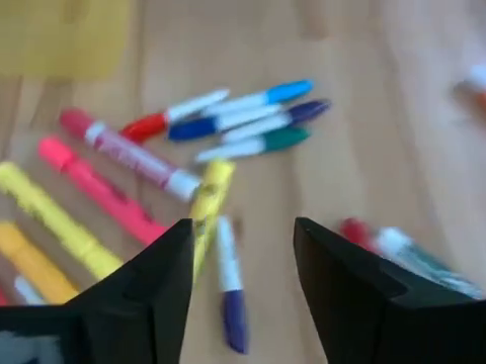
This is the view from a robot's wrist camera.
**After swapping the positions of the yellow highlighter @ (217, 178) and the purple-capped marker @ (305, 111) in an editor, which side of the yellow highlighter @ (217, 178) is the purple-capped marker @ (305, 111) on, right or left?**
left

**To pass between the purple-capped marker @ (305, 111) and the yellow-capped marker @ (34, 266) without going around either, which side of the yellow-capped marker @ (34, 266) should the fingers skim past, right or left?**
right

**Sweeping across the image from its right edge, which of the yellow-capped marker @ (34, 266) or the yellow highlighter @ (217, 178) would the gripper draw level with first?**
the yellow highlighter

